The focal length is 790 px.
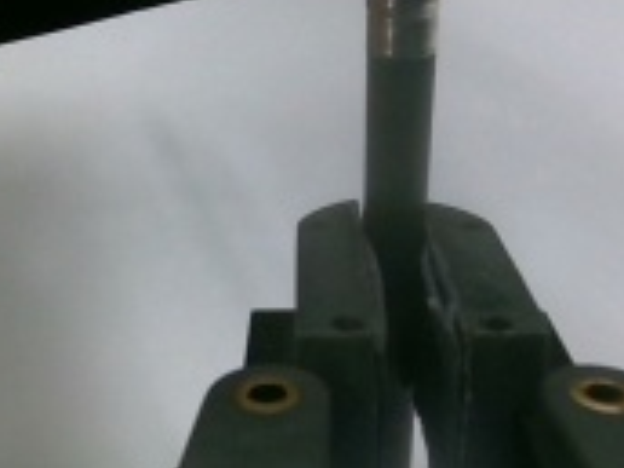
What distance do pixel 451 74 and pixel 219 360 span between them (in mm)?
195

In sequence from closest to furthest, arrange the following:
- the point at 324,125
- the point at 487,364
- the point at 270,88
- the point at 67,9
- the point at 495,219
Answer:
the point at 487,364 → the point at 495,219 → the point at 324,125 → the point at 270,88 → the point at 67,9

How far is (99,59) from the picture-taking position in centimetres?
44.7

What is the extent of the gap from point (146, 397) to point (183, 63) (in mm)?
226

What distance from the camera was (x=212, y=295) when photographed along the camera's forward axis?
29.1 centimetres

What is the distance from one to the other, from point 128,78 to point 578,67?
23.3 cm

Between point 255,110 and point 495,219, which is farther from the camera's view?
point 255,110

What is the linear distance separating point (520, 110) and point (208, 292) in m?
0.16

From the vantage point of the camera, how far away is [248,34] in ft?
1.46

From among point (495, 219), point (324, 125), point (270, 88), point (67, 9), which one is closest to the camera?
point (495, 219)

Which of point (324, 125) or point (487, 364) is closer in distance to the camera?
point (487, 364)

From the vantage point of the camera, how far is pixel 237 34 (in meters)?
0.45

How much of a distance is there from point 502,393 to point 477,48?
35.3 centimetres

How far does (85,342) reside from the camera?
0.28 metres

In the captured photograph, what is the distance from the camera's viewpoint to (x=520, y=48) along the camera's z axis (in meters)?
0.39

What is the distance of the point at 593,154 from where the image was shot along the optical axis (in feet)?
1.05

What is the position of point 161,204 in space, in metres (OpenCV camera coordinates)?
(-0.064, -0.013, 0.337)

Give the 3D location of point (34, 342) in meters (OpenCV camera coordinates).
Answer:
(-0.100, 0.039, 0.284)

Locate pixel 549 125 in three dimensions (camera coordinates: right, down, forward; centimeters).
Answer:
(10.3, -4.8, 34.2)

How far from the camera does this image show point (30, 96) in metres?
0.43

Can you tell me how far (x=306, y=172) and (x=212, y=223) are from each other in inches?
1.86

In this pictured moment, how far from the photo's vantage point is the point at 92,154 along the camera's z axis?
0.37 meters

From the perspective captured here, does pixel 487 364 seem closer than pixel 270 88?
Yes
